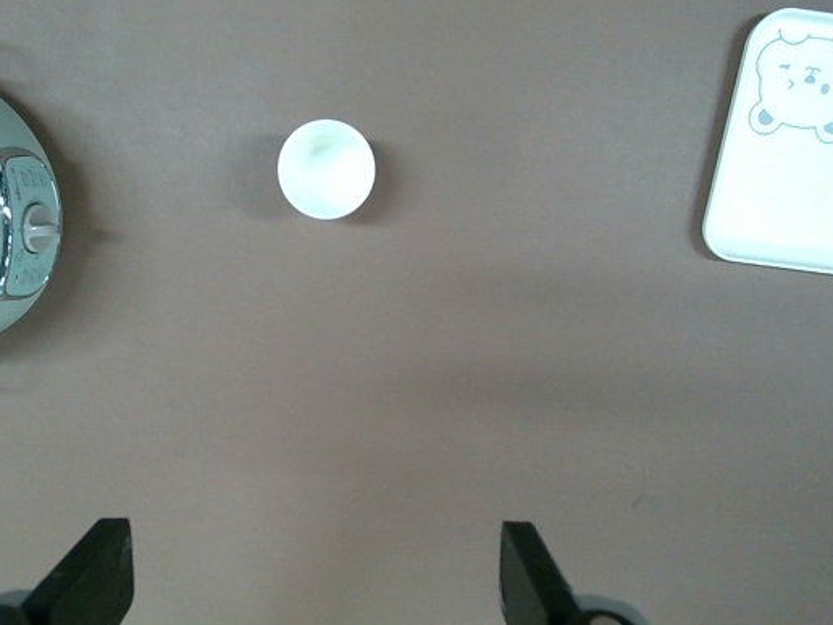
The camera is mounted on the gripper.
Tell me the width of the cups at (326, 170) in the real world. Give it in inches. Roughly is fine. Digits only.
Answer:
3
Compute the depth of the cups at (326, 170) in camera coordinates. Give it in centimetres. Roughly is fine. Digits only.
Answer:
51
